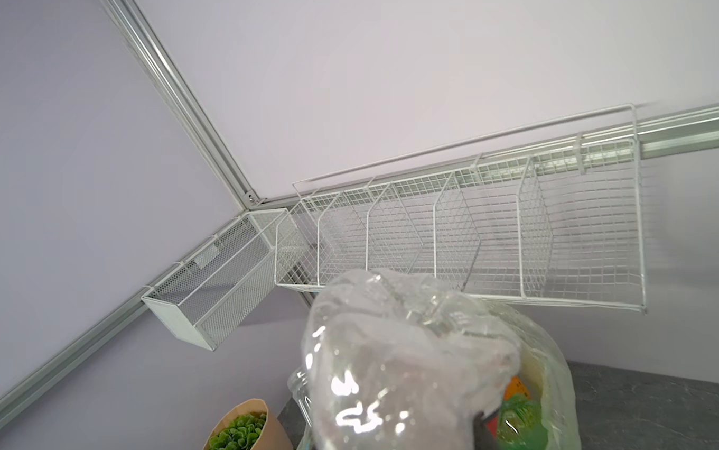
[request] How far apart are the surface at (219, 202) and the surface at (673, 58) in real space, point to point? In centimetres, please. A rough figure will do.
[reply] 81
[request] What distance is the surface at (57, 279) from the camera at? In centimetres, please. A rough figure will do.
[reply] 64
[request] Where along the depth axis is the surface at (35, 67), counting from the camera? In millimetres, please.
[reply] 648
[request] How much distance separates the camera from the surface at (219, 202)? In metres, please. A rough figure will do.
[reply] 0.84
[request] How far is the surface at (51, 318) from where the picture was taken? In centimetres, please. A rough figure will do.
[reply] 63
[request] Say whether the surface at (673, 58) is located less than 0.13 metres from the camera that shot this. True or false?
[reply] false
